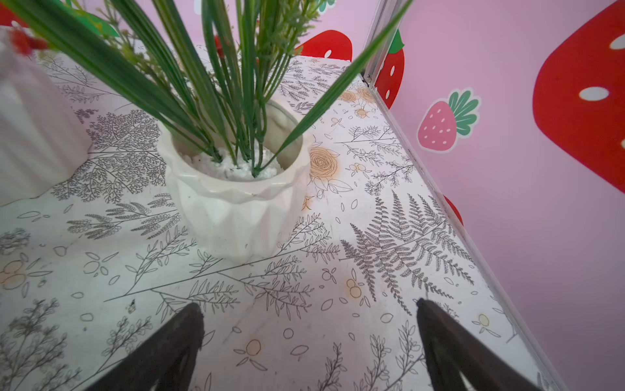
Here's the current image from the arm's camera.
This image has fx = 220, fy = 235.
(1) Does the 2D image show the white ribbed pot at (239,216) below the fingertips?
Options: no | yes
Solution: no
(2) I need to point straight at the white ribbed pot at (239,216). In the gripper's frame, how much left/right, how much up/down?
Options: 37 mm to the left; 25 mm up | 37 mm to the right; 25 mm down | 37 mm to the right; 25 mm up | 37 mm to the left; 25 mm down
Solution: 37 mm to the left; 25 mm up
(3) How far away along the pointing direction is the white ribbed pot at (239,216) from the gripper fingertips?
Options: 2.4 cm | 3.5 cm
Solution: 3.5 cm
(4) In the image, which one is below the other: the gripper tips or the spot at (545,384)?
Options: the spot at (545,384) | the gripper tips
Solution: the spot at (545,384)
